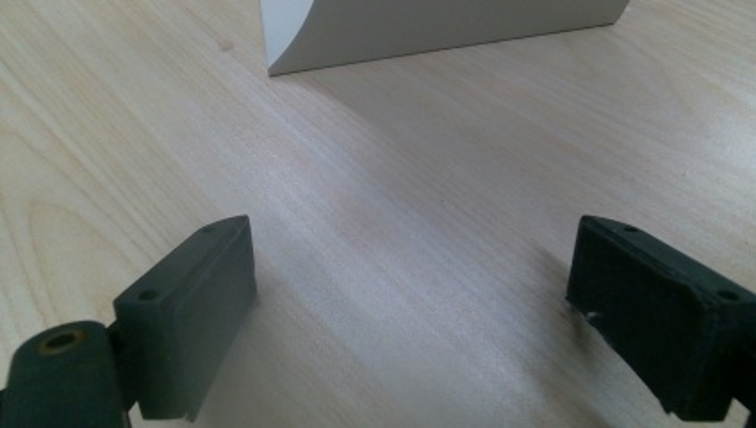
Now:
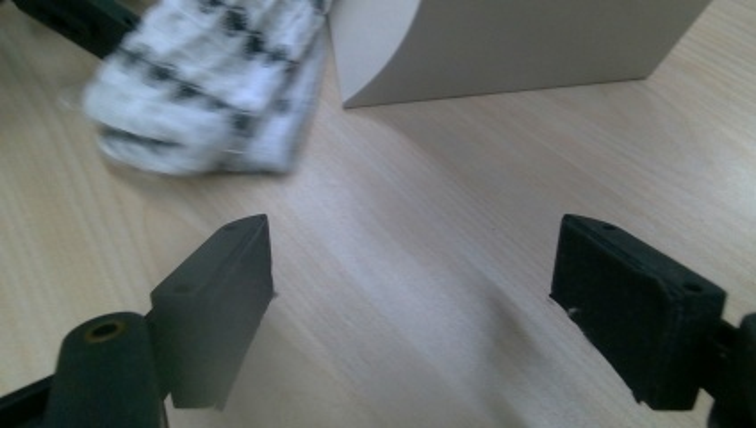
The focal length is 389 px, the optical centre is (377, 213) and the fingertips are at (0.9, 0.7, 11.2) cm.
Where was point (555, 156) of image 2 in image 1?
[513, 114]
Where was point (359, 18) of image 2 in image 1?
out of view
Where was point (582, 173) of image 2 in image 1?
[544, 132]
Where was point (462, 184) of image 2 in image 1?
[406, 152]
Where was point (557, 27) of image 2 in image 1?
out of view
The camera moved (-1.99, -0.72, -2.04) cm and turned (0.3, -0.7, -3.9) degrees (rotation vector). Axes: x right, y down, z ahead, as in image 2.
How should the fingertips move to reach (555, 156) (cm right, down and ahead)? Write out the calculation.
Match in image 1: (513, 114)
Lens distortion: small
Corrected for the turn = (513, 114) rotated by (-0.3, 0.7, 3.9) degrees = (525, 125)
Disparity in y = 125 − 156 = -31 px
Pixels from centre = 125 − 213 = -88 px
Depth = (focal length × move down − pixels from centre × move ahead) ÷ disparity = (389 × (-0.72) − (-88) × (-2.04)) ÷ (-31) = (-280.08 − 179.52) ÷ (-31) = -459.6 ÷ (-31) = 14.8 cm
Right of the camera = (x − centre x) × depth ÷ focal length = (555 − 377) × 14.8 ÷ 389 = 6.8 cm
Down from the camera = (y − centre y) × depth ÷ focal length = (156 − 213) × 14.8 ÷ 389 = -2.2 cm
Offset = (right, down, depth) − fingertips = (6.8, -2.2, 14.8) − (0.9, 0.7, 11.2) = (5.9, -2.9, 3.6) cm
Between the fingers? no
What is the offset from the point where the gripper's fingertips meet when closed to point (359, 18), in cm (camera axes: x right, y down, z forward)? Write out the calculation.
Match in image 1: out of view, so can't triangulate
Depth ≈ 16.1 cm
Right of the camera = (x − centre x) × depth ÷ focal length = (359 − 377) × 16.1 ÷ 389 = -0.7 cm
Down from the camera = (y − centre y) × depth ÷ focal length = (18 − 213) × 16.1 ÷ 389 = -8.1 cm
Offset = (right, down, depth) − fingertips = (-0.7, -8.1, 16.1) − (0.9, 0.7, 11.2) = (-1.6, -8.8, 4.9) cm
Between the fingers? no
